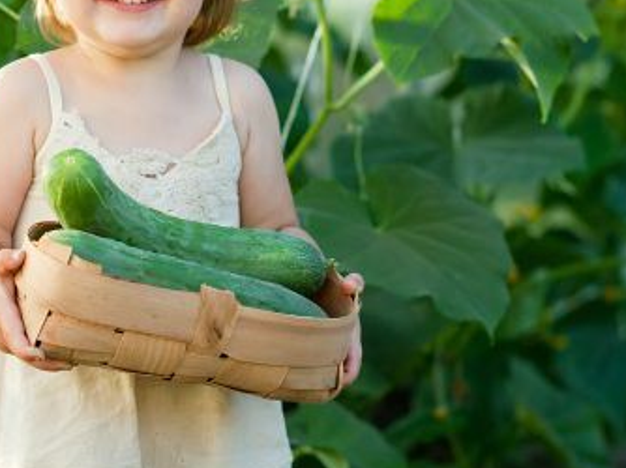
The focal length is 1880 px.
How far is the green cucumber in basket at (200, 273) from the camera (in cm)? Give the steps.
Opposite edges: (56, 244), (325, 315)
True span ~ 20.9 cm
Span in pixels = sqrt((325 - 56)**2 + (315 - 244)**2) = 278 px
Depth = focal length * true span / span in pixels = 1880 * 20.9 / 278 = 141.3 cm
